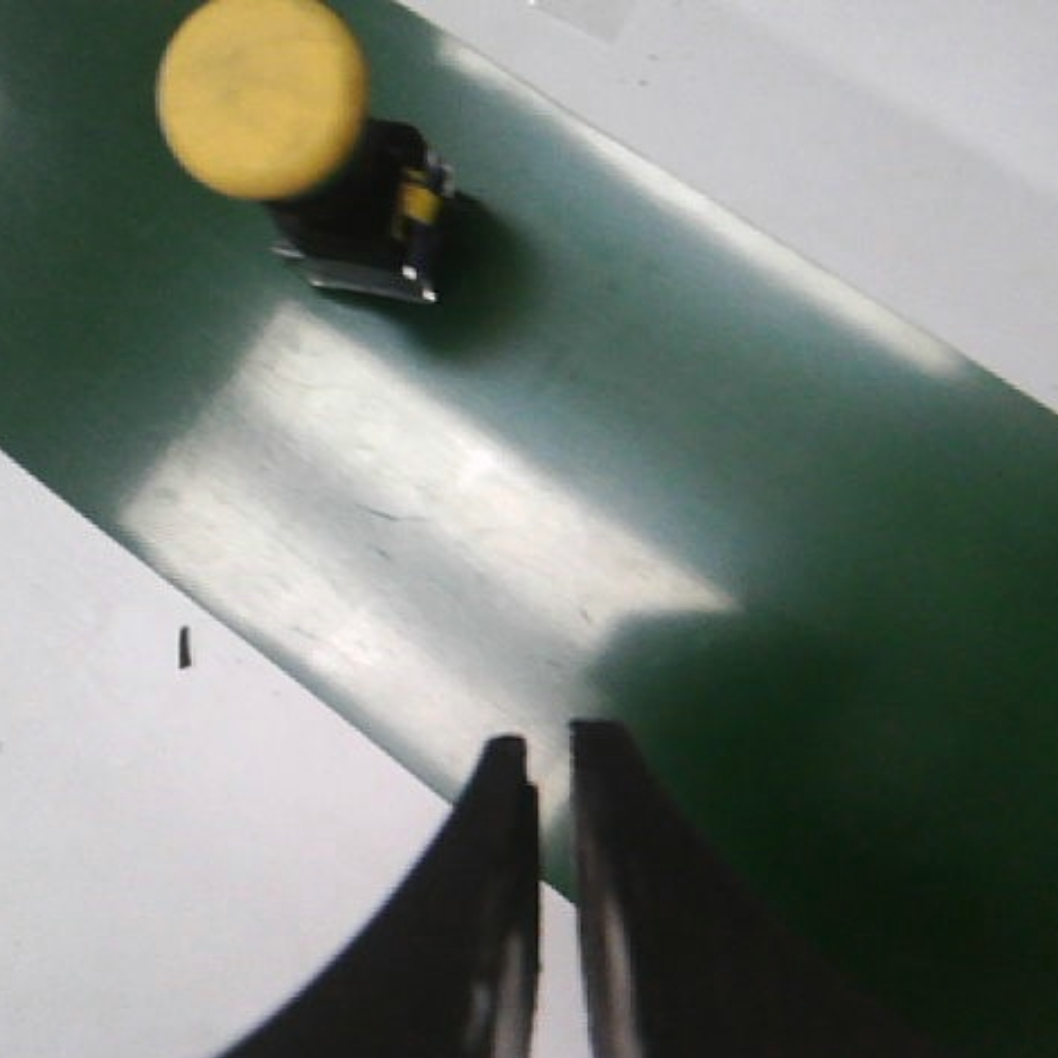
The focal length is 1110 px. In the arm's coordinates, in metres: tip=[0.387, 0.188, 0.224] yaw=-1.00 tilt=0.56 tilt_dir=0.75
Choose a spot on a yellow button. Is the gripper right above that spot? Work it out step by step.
Yellow button: at (264, 77)
Spot straight below the gripper: (635, 771)
Gap right in the image ≈ -0.045 m
Gap up in the image ≈ 0.104 m
Image right, in the arm's axes = (cos(yaw), sin(yaw)) = (cos(-1.00), sin(-1.00)) = (0.540, -0.841)
Image up, in the arm's axes = (-sin(yaw), cos(yaw)) = (0.841, 0.540)
Move = gap right * image right + gap up * image up = -0.045 * (0.540, -0.841) + 0.104 * (0.841, 0.540) = (0.063, 0.094) m
New position = tip + move = (0.387, 0.188) + (0.063, 0.094) = (0.450, 0.282) m
Distance to move = sqrt(0.063^2 + 0.094^2) = 0.113 m
Lined up (within 0.02 m)? 0.113 >= 0.02, so no
